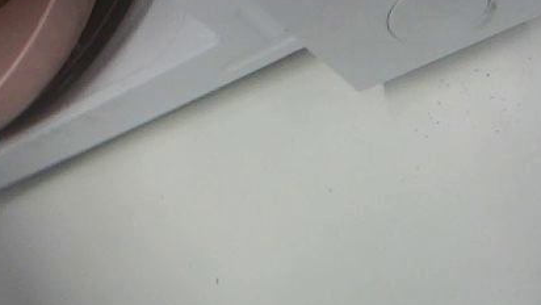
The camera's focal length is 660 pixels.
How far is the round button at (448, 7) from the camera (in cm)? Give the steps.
Physical size ≈ 3.3 cm
Endpoints: (389, 13), (489, 3)
Size in pixels = sqrt((489 - 389)^2 + (13 - 3)^2) = 100 px
Distance = focal length * physical size / size in pixels = 660 * 3.3 / 100 = 21.8 cm
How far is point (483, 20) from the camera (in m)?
0.227
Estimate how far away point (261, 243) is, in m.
0.284
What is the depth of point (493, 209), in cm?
23.8
